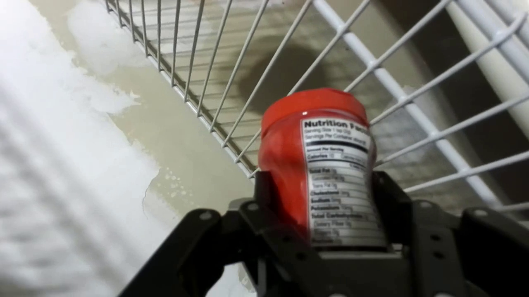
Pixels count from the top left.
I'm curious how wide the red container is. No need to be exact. Approximately 5 cm.
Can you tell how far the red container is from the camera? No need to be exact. Approximately 14 cm.
